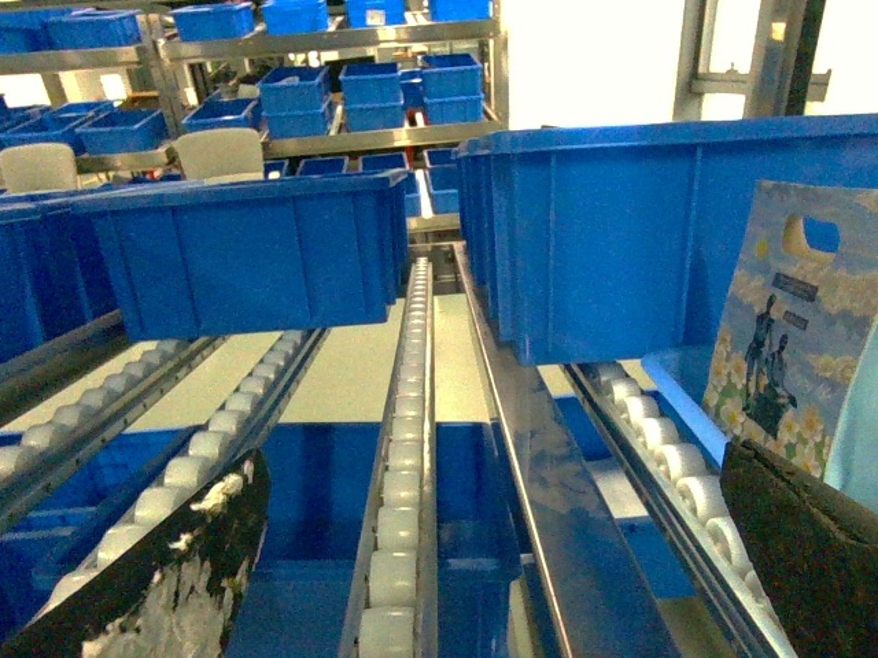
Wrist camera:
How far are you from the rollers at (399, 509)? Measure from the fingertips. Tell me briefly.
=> The straight-line distance between the gripper tips and the rollers at (399, 509) is 22.8cm.
